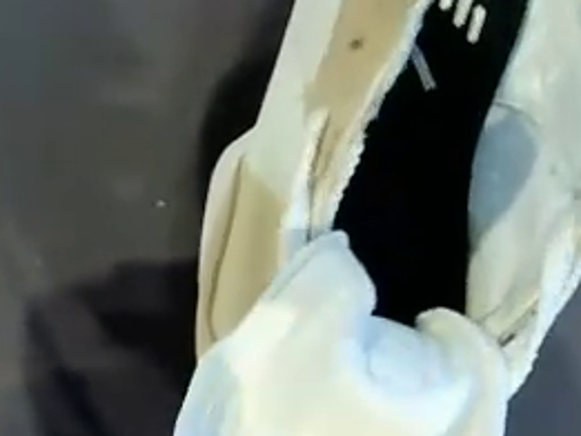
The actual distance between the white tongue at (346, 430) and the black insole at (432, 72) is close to 126 mm.
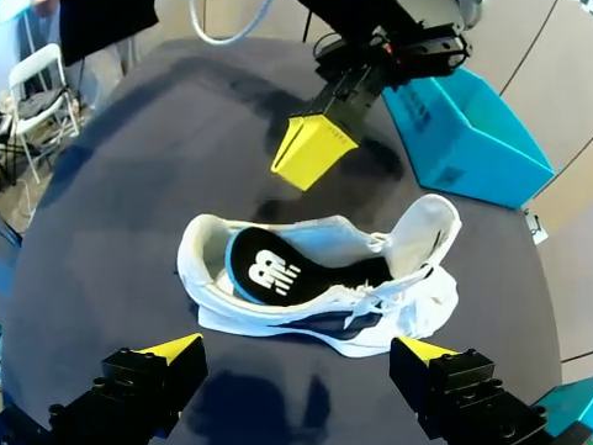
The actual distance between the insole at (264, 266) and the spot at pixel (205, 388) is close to 143 mm.
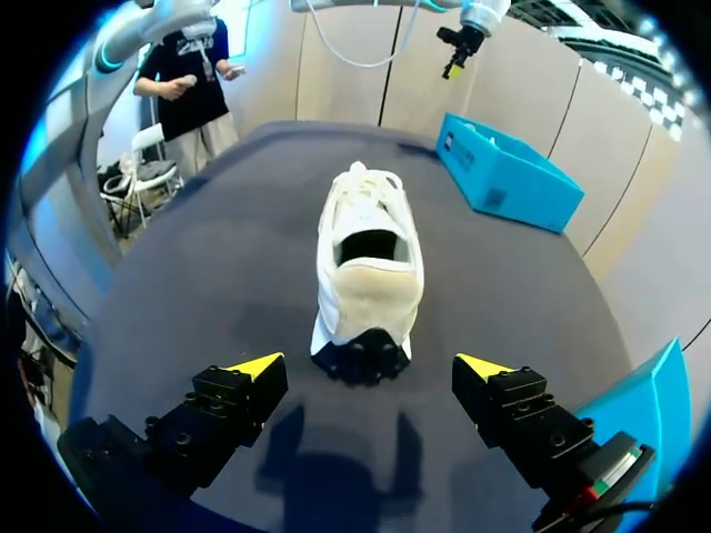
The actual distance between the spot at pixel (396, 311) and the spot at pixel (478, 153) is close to 433 mm.
